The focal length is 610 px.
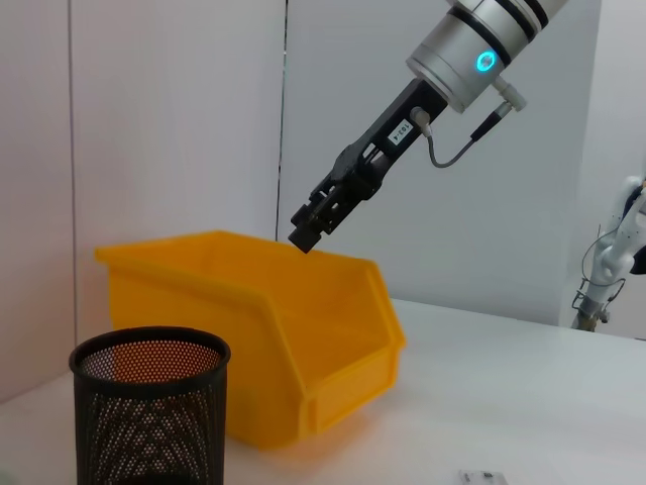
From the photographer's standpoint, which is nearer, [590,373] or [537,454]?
[537,454]

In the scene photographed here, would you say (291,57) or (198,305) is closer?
(198,305)

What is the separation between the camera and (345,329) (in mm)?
511

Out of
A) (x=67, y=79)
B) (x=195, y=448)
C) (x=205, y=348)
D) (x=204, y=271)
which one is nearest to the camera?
(x=195, y=448)

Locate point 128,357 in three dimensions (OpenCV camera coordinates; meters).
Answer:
(-0.109, 0.065, 0.360)

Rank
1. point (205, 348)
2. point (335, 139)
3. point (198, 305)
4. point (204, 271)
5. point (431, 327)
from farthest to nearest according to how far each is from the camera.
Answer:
point (335, 139) > point (431, 327) > point (204, 271) > point (198, 305) > point (205, 348)

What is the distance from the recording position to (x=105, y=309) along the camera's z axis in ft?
1.889

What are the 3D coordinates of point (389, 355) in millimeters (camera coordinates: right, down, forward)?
(56, 85, 476)

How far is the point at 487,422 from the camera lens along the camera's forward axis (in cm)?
49.8

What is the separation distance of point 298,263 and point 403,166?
0.334m

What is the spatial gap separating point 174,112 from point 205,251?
15.6 cm

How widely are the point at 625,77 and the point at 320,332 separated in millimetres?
2213

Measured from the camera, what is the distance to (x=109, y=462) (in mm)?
303

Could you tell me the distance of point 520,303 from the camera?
789 millimetres

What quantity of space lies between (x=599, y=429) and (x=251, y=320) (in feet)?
0.987

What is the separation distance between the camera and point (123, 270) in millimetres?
477

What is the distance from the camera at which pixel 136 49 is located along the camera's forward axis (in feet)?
1.856

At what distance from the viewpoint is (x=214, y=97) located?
0.698 m

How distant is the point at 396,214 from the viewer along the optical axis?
83.0 cm

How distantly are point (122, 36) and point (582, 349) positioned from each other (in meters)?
0.568

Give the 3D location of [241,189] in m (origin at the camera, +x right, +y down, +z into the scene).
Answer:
(-0.096, -0.072, 0.786)

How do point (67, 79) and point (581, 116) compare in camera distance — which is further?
point (581, 116)

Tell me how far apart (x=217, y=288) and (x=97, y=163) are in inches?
7.89
